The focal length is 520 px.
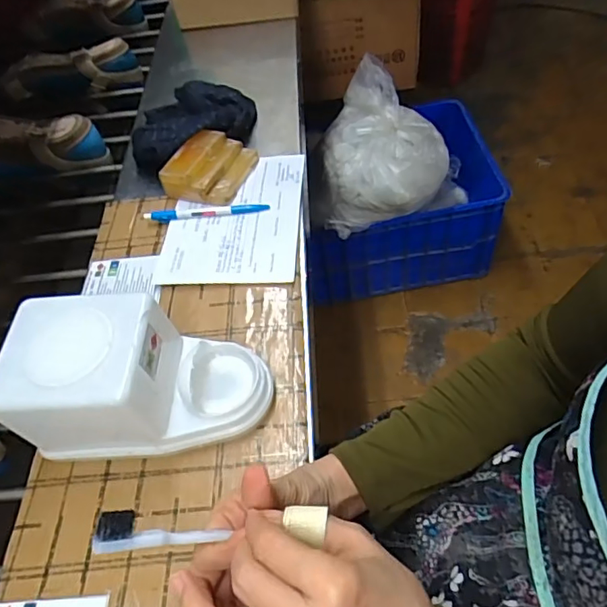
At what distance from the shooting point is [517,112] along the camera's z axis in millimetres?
1904

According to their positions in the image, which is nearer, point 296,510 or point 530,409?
point 296,510

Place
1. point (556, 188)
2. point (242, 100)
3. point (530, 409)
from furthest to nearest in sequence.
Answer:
point (556, 188) > point (242, 100) > point (530, 409)

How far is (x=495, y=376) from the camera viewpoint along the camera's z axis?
411 mm

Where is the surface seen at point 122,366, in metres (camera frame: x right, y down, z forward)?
(-0.129, 0.044, 0.381)

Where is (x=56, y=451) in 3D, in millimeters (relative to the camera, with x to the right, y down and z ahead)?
(-203, 121, 446)

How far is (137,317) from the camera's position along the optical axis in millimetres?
401

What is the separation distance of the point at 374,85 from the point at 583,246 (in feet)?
2.760

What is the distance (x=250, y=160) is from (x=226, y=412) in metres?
0.351

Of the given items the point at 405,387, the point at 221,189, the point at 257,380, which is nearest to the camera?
the point at 257,380

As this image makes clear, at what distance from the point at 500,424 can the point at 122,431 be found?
0.296 meters

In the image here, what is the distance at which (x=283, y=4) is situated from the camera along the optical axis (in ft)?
2.786

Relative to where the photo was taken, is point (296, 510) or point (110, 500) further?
point (110, 500)

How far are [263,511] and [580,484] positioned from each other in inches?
6.60

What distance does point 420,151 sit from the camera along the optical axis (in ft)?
3.462

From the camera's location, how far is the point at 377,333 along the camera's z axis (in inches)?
55.41

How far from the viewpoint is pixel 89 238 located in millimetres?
696

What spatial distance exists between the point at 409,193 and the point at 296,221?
1.813 ft

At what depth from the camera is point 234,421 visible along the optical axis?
43.0 cm

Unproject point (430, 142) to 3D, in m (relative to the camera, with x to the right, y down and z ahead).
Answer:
(0.256, -0.326, 1.012)

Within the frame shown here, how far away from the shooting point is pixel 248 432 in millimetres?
449

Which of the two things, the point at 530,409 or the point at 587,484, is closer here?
the point at 587,484

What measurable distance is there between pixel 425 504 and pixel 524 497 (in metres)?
0.079
